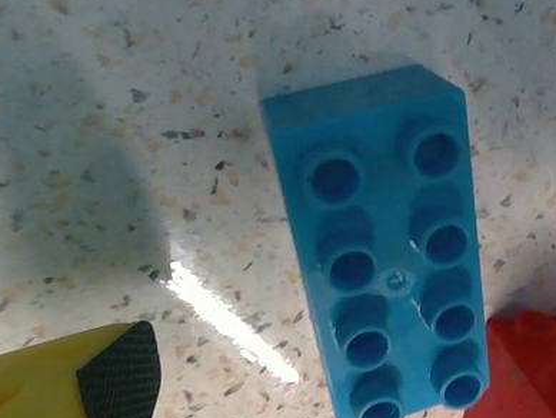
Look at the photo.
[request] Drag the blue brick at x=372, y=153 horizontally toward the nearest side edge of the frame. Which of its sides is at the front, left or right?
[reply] Right
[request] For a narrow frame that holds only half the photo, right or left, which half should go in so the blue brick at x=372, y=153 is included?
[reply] Right
